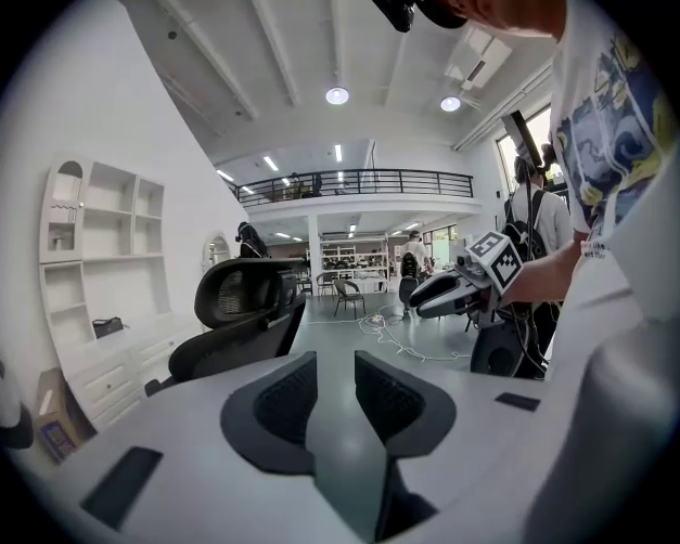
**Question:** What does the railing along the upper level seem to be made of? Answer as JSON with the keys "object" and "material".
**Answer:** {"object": "railing", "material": "metal"}

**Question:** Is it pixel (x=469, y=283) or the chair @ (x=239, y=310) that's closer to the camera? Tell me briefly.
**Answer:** Looks like pixel (x=469, y=283).

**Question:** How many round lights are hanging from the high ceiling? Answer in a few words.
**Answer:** Two round lights

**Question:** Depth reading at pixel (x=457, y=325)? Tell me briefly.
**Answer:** Looks like 2.11 meters.

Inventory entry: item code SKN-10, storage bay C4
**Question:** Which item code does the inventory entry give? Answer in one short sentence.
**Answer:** The item code is SKN-10.

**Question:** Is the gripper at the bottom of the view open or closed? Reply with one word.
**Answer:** Open

